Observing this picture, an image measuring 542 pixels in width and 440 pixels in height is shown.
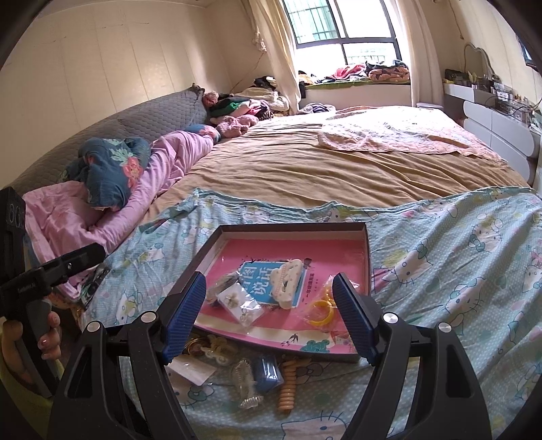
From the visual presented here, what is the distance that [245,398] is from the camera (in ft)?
0.556

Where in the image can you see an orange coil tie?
[286,386]

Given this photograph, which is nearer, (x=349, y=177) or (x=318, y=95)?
(x=349, y=177)

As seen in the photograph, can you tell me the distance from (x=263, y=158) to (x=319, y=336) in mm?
755

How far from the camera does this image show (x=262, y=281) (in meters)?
0.337

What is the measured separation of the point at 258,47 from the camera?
2.023 meters

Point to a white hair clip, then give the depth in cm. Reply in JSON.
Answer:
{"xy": [288, 279], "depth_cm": 29.2}

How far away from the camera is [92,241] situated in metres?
0.453

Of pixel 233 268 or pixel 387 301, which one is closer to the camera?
pixel 387 301

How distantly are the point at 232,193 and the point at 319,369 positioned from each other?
0.570m

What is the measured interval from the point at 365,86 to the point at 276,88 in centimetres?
114.4

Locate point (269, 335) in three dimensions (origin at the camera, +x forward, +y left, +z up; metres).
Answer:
(0.253, -0.001, -0.154)

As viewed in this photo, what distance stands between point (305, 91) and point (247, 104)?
1057 mm

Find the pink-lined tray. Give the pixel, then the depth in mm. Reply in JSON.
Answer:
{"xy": [367, 257], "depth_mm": 292}

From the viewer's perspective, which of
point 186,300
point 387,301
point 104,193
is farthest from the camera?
point 104,193

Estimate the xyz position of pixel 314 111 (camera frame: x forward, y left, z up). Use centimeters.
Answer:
(211.4, -52.3, 128.3)

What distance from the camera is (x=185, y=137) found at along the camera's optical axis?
1.035 metres

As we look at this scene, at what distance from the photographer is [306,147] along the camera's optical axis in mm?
837

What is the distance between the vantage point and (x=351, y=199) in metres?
0.457

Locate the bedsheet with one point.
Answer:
(457,271)

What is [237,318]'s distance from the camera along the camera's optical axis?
269 millimetres
